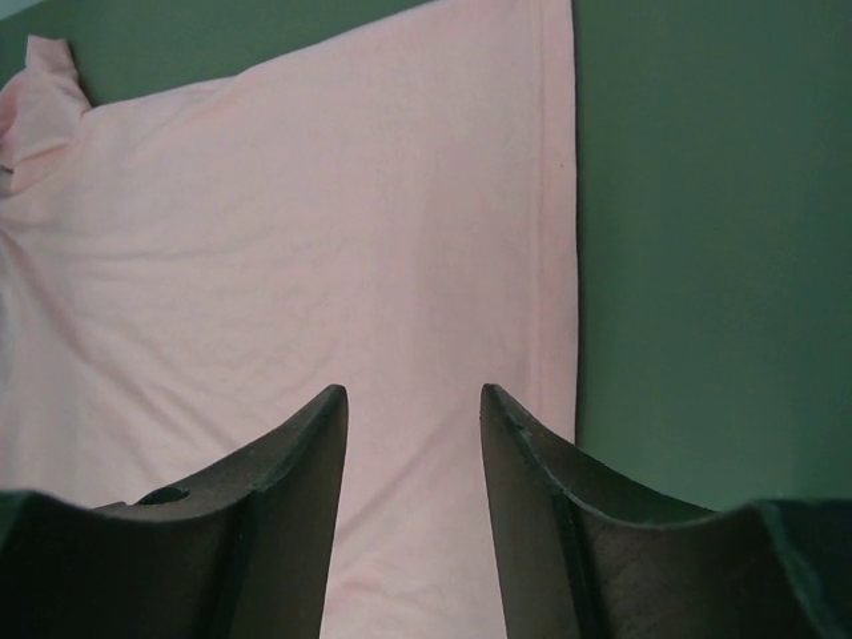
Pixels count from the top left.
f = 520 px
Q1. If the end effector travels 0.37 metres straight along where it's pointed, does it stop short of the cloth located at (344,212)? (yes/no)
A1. No

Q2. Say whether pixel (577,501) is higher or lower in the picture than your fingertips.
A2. Lower

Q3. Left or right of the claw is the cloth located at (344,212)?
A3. left

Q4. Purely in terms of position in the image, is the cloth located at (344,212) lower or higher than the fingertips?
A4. Higher

